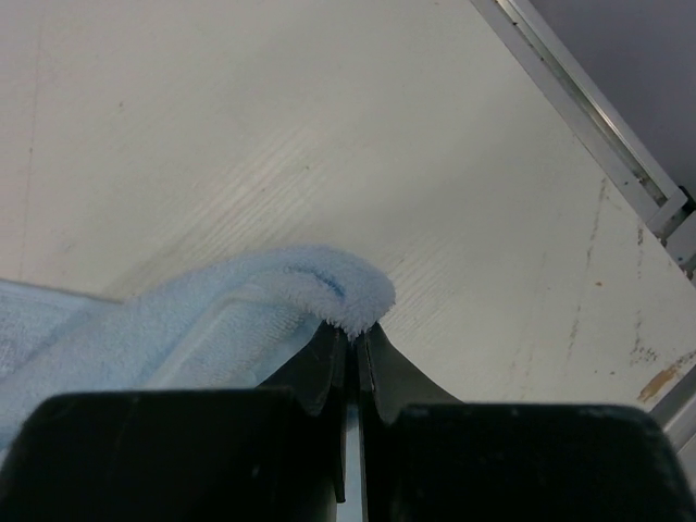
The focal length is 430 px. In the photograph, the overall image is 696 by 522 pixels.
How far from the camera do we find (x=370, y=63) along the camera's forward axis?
0.756 feet

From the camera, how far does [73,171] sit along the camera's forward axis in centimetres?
21.2

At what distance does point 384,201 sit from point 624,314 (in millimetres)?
163

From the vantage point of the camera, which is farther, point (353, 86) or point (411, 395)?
point (353, 86)

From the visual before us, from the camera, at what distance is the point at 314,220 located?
0.753ft

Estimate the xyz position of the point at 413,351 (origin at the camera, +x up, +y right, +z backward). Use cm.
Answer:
(-4.7, 3.2, -24.0)

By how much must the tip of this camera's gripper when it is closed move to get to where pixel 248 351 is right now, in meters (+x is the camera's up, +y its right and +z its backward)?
(-0.020, -0.047, -0.042)

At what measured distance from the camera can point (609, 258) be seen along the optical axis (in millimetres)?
254

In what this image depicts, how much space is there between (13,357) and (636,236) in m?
0.348

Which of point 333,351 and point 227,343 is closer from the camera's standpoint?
point 333,351

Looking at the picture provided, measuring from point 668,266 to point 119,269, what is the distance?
316mm

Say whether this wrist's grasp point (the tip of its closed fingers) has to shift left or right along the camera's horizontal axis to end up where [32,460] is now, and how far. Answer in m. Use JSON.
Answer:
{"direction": "left", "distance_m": 0.022}

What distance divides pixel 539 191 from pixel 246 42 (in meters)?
0.181

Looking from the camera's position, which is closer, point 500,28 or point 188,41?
point 188,41

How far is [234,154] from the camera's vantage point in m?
0.223

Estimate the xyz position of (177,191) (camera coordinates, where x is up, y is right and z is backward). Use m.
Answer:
(0.039, -0.092, -0.219)

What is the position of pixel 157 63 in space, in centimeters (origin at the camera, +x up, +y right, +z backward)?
(10.4, -10.2, -21.6)

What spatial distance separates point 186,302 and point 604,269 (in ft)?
0.771

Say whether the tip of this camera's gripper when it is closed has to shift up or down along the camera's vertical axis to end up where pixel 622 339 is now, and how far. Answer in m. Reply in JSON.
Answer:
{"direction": "down", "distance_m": 0.026}

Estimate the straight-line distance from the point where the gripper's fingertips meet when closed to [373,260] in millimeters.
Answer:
88

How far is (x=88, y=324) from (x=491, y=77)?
0.250 m

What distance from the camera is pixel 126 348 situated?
0.201m

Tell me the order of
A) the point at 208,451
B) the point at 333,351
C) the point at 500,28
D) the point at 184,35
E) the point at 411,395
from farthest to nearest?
1. the point at 500,28
2. the point at 184,35
3. the point at 333,351
4. the point at 411,395
5. the point at 208,451

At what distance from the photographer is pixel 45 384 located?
0.203 metres

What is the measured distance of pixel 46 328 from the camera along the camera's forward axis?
212mm

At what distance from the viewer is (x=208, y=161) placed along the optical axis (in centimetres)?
22.1

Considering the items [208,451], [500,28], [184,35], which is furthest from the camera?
[500,28]
